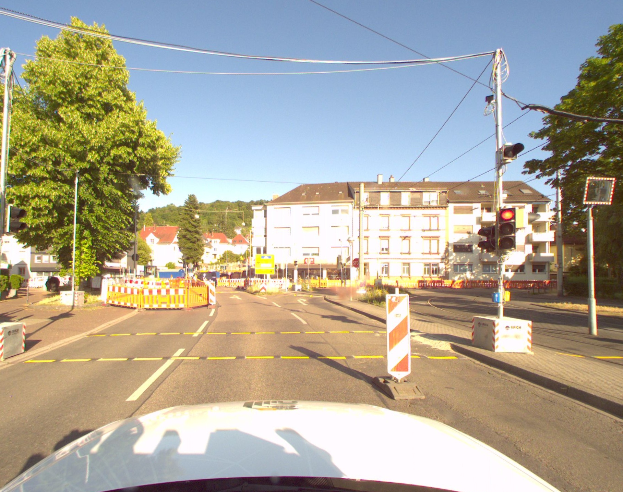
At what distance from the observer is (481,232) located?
7.71 meters

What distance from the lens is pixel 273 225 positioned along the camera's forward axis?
1971 inches

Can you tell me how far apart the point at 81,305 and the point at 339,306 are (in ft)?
39.9

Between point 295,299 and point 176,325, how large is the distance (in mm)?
12035

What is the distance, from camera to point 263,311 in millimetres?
13950

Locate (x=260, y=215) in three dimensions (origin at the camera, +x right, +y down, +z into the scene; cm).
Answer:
(-821, -459, 5135)

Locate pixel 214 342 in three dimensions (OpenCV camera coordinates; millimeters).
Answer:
(-2227, 2169, 7207)

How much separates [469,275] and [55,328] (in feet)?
166

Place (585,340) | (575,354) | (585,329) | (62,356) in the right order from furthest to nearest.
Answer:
(585,329) > (585,340) > (575,354) > (62,356)

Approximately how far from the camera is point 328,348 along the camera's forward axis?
270 inches

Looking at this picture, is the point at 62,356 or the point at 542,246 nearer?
the point at 62,356

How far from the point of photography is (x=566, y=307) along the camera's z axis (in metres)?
18.3

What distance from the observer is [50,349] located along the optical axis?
643cm

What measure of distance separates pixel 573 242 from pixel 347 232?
37.6 metres

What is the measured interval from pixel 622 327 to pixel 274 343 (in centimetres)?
1204

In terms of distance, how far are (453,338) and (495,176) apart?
3.51 m

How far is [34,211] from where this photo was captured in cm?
1291

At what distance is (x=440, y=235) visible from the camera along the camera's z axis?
5022cm

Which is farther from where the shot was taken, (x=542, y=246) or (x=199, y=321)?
(x=542, y=246)

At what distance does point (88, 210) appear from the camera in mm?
15410

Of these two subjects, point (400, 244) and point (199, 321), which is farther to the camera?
point (400, 244)

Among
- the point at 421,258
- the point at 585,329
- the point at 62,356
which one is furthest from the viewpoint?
the point at 421,258

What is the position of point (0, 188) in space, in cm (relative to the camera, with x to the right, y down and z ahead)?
(-609, -114, 584)
